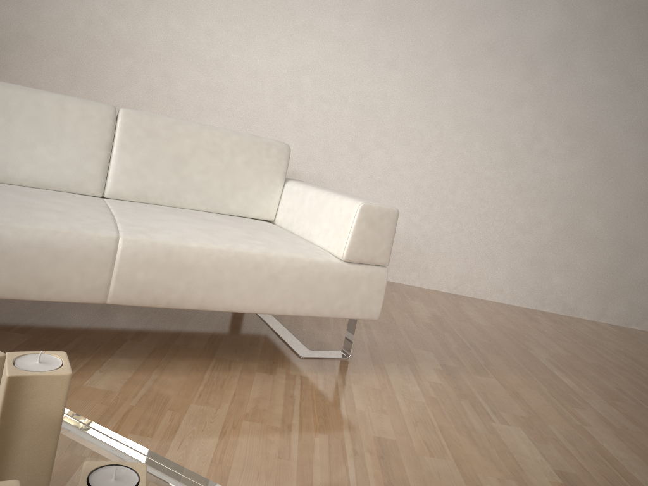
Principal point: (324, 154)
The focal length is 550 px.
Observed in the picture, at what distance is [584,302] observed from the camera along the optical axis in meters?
3.68

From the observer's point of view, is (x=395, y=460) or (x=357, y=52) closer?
(x=395, y=460)

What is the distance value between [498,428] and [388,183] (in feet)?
6.86

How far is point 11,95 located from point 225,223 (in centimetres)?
87

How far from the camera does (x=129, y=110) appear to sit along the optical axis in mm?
2146

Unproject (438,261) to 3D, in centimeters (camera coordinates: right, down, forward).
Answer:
(76, 71, 366)

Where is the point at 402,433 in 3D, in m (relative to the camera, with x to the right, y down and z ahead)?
(0.21, 0.76, 1.50)

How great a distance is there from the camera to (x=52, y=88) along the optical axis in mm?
3607

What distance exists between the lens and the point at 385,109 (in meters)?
3.66

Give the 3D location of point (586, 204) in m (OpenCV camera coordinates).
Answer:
(1.75, 0.33, 3.69)

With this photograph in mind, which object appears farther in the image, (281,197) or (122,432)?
(281,197)

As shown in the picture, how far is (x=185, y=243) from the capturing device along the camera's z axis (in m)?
1.58

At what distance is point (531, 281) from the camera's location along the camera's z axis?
3.67 meters

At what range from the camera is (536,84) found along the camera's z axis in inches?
145

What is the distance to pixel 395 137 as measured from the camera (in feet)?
12.0

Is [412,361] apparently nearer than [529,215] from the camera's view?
Yes

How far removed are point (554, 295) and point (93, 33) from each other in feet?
11.4

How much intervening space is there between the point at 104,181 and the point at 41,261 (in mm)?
660

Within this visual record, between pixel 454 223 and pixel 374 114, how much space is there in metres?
0.89

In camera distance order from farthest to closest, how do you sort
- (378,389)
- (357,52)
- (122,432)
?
(357,52) → (378,389) → (122,432)

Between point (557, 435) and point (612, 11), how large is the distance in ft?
9.74

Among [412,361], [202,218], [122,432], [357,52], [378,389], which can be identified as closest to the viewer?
[122,432]

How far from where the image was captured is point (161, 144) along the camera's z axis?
2.14m
